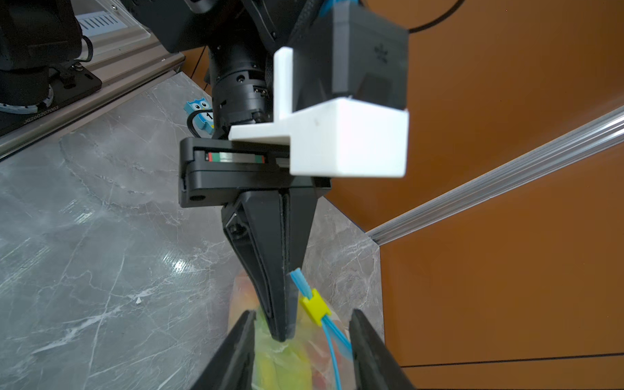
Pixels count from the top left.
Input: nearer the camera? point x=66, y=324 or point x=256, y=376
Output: point x=256, y=376
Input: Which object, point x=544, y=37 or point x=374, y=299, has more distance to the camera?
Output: point x=374, y=299
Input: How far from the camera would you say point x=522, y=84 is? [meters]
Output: 0.462
